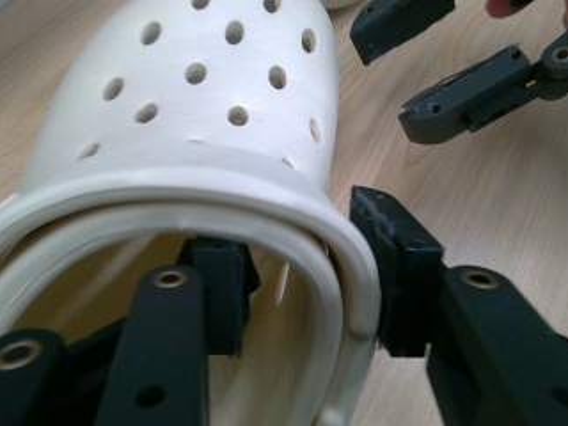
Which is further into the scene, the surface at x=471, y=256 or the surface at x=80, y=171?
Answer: The surface at x=471, y=256
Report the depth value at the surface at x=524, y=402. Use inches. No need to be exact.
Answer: Approx. 2 inches
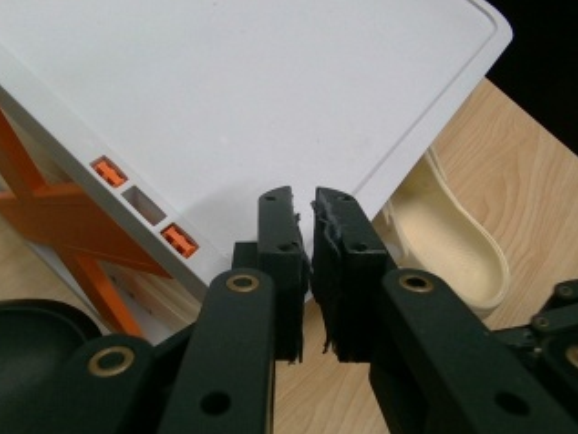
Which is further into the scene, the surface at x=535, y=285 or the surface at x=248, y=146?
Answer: The surface at x=535, y=285
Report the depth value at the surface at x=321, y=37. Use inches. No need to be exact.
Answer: Approx. 6 inches
